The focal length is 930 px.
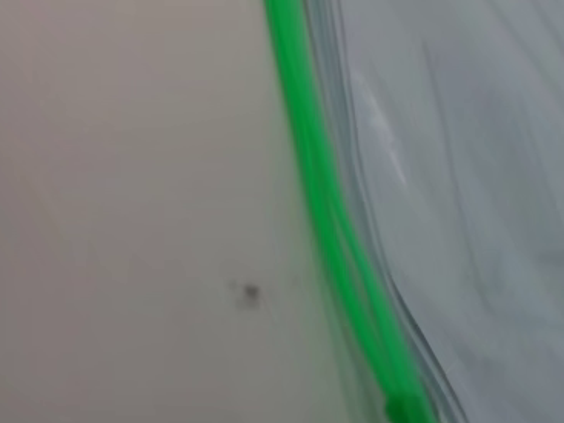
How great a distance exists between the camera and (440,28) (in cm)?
33.1

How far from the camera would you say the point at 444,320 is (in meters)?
0.257

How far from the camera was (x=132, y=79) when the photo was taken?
8.70 inches

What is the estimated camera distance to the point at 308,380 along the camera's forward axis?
0.214 m

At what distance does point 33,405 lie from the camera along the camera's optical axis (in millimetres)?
169

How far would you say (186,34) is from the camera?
0.240 m

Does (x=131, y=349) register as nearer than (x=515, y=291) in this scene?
Yes

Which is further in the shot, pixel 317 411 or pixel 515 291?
pixel 515 291

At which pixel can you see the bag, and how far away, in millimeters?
[515, 191], 318 millimeters

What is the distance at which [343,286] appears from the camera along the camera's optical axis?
236mm

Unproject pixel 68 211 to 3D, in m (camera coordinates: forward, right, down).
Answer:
(0.193, -0.043, 0.000)

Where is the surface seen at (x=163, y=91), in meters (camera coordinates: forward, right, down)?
(0.226, -0.028, -0.028)

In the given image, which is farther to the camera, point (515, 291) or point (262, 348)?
point (515, 291)

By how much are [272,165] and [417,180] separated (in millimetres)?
58

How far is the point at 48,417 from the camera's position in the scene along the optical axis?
170 millimetres

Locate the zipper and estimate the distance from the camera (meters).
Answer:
[326, 213], 0.244 meters

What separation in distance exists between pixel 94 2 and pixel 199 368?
8.9 centimetres
